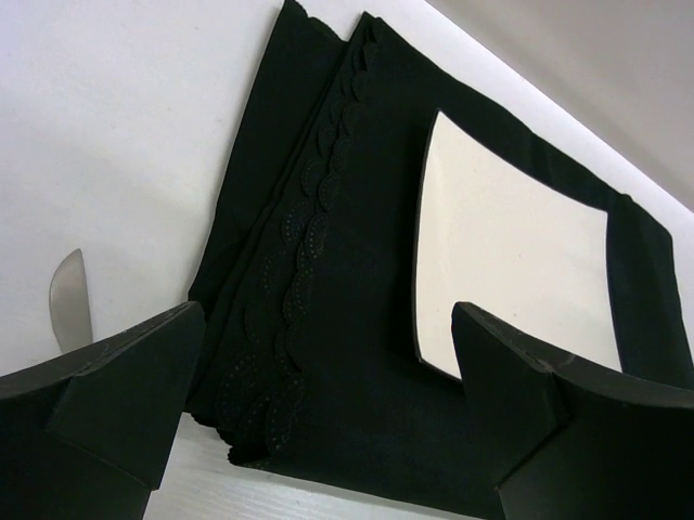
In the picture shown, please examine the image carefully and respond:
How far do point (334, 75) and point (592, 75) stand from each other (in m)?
0.360

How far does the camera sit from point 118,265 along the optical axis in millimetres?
207

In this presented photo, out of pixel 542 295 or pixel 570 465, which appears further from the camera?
pixel 542 295

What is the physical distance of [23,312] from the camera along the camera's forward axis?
7.14 inches

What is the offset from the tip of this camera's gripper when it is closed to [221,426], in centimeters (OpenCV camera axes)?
(-4.9, 5.3, 3.2)

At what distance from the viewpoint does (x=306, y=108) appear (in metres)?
0.297

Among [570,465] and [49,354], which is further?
[49,354]

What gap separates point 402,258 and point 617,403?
228 mm

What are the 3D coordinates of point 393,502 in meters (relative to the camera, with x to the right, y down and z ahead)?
(0.024, 0.129, 0.231)

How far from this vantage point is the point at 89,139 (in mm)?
223

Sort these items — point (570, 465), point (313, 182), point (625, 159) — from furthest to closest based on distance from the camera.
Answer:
point (625, 159), point (313, 182), point (570, 465)

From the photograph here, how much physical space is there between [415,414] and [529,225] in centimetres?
21.5

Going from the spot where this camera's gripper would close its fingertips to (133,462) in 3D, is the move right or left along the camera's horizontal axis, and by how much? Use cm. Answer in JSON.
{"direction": "left", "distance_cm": 4.5}

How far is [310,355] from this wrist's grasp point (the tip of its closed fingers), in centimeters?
7.7

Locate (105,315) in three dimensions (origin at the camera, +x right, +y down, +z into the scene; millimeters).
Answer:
(-114, 23, 196)

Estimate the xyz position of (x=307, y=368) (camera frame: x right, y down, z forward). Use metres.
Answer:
(-0.021, 0.052, 0.214)

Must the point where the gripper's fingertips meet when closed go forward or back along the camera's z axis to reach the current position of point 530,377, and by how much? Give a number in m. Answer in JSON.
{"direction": "back", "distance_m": 0.062}

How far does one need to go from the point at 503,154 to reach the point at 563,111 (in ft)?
0.656

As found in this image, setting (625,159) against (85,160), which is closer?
(85,160)

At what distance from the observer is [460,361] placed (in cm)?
14.0

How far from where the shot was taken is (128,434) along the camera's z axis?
96 millimetres

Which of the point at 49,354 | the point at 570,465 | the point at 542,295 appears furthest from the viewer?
the point at 542,295

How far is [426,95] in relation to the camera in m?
0.376

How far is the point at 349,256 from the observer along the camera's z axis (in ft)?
0.868

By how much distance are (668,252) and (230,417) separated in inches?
21.04

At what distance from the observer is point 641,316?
0.417m
